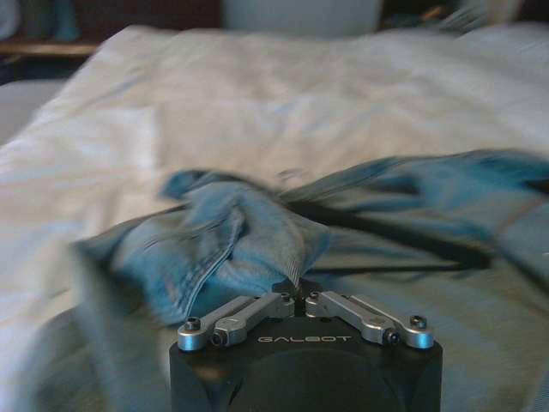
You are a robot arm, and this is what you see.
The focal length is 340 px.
How far is pixel (461, 296) from where the picture was taken in cm? Answer in JSON. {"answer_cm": 37.9}
How far is pixel (194, 68) from where the picture was taken in cm? Answer in JSON. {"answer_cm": 100.6}
How far is pixel (174, 111) from where the picture was taken in cm? Answer in JSON. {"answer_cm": 68.7}
How far is pixel (202, 87) from where the picture was taken in cm? Answer in JSON. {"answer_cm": 85.5}
